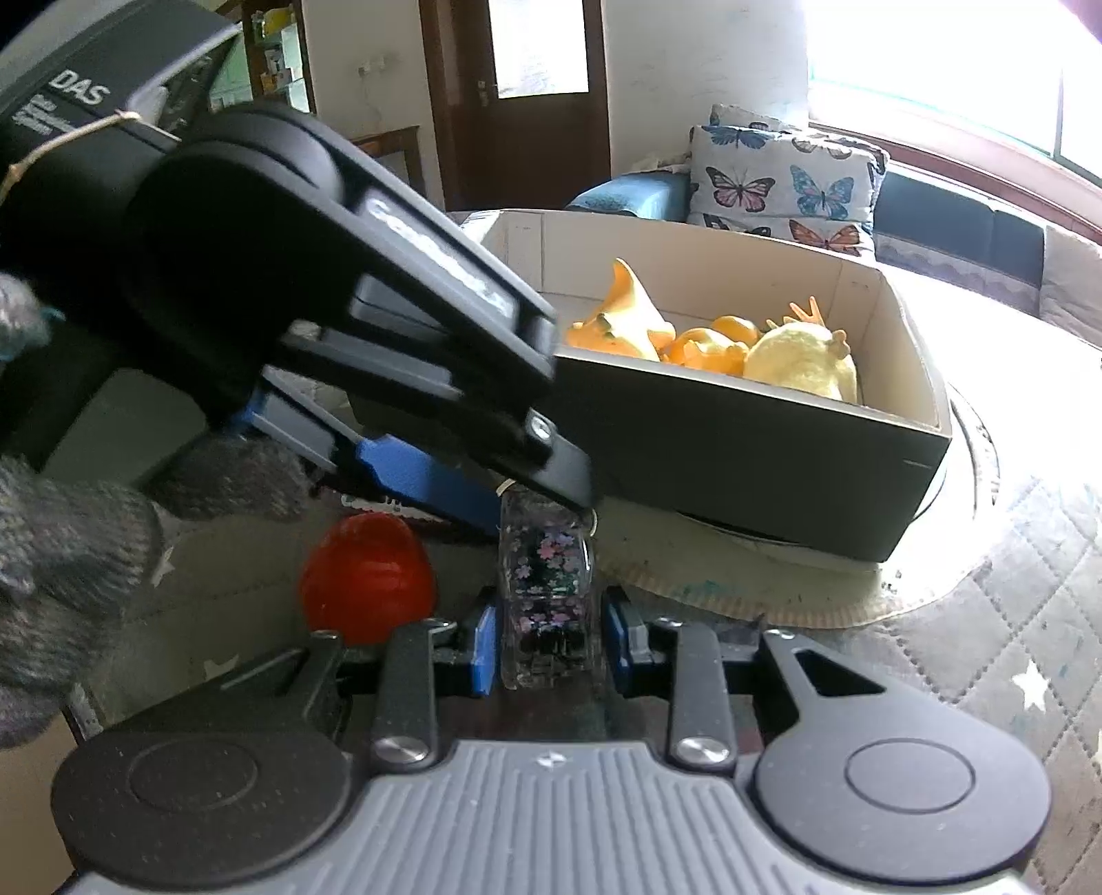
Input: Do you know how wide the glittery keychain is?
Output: 0.024 metres
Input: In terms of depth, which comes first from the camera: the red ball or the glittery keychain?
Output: the glittery keychain
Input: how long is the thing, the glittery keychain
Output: 0.051 metres
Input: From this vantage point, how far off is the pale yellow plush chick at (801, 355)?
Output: 0.201 metres
